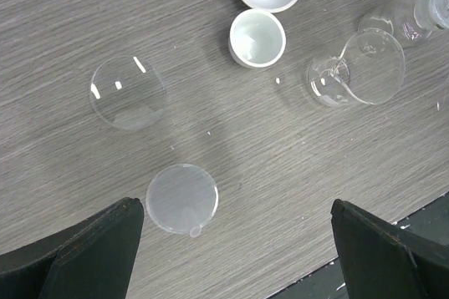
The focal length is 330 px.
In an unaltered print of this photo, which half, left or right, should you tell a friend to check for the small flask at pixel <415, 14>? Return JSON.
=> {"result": "right"}
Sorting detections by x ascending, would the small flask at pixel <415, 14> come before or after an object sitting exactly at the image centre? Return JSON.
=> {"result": "after"}
